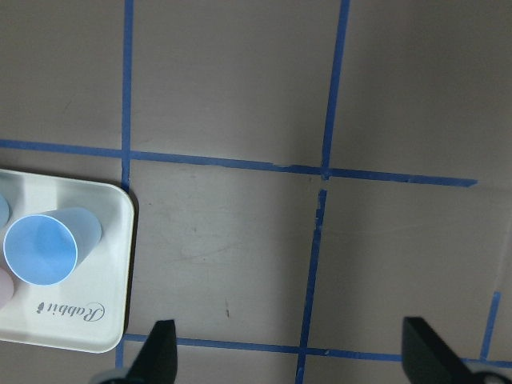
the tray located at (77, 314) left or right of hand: Left.
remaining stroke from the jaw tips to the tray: 31 centimeters.
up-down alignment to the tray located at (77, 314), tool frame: 13 centimeters down.
